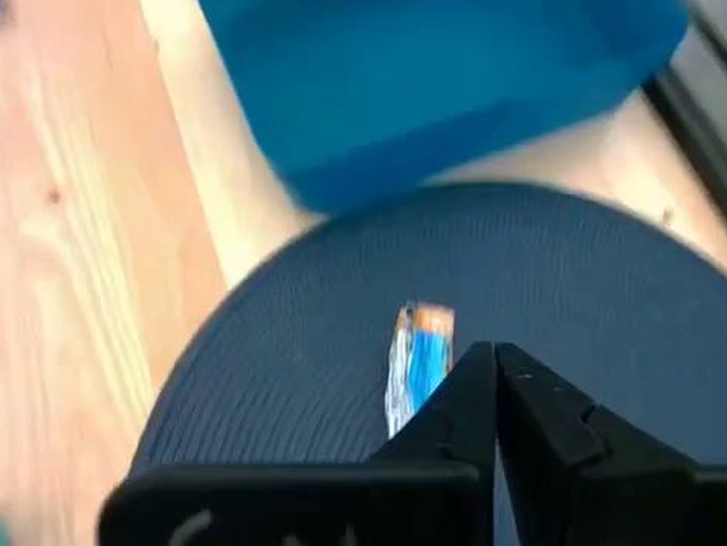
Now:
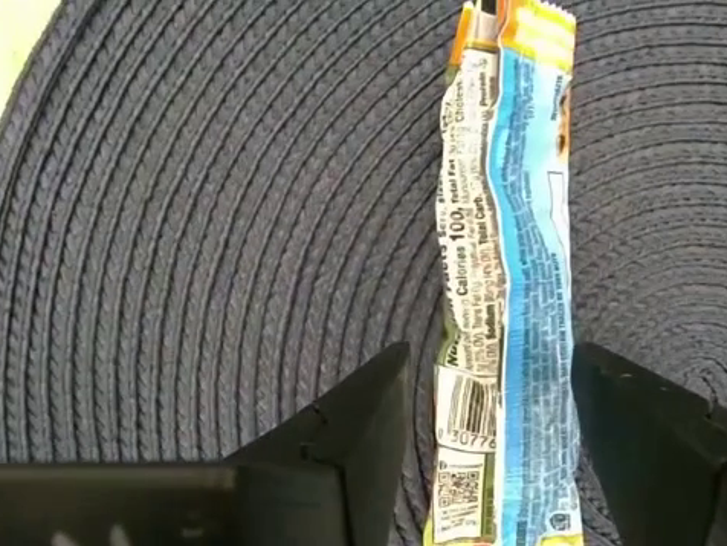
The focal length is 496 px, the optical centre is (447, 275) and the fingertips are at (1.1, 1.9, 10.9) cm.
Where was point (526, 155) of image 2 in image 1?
[430, 370]
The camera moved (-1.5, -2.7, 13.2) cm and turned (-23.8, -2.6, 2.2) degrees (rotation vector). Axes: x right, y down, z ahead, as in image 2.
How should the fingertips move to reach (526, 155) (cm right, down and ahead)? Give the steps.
Match in image 1: (430, 370)
Lens distortion: small
With the camera's turn undone = (430, 370) rotated by (23.8, 2.6, -2.2) degrees = (452, 161)
Disparity in x = 452 - 526 = -74 px
Pixels from centre = 452 - 447 = 5 px
Depth = (focal length * move right - pixels from centre * move ahead) / disparity = (496 * (-1.5) - 5 * 13.2) / (-74) = (-744 - 66) / (-74) = -810 / (-74) = 10.9 cm
Right of the camera = (x - centre x) * depth / focal length = (526 - 447) * 10.9 / 496 = 1.7 cm
Down from the camera = (y - centre y) * depth / focal length = (155 - 275) * 10.9 / 496 = -2.6 cm
Offset = (right, down, depth) - fingertips = (1.7, -2.6, 10.9) - (1.1, 1.9, 10.9) = (0.6, -4.5, 0.0) cm
Between the fingers? no
